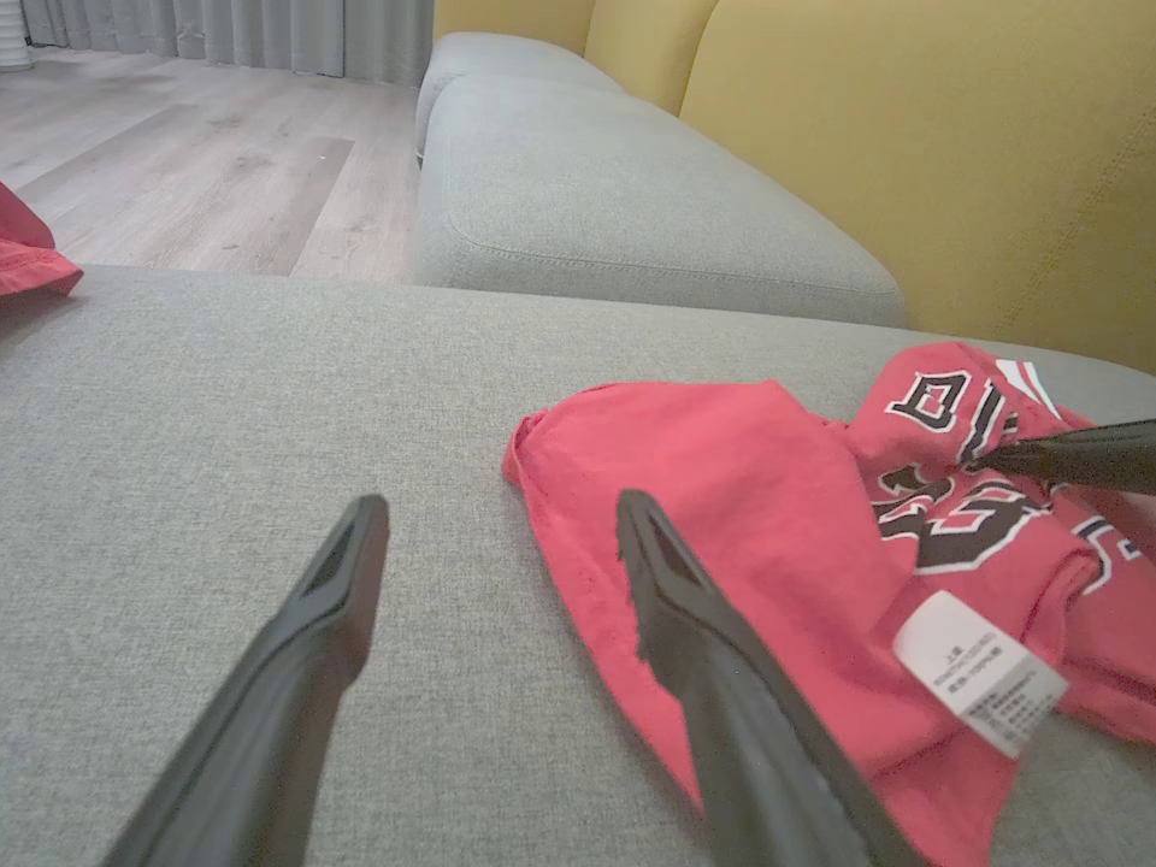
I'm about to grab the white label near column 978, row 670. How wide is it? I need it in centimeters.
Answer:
2.6 cm
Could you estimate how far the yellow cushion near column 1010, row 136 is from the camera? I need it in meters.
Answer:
0.606 m
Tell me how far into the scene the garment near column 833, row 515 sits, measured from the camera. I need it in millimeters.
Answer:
212 mm
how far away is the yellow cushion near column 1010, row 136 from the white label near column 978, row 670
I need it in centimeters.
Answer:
73.2 cm
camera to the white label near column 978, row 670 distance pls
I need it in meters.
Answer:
0.163 m
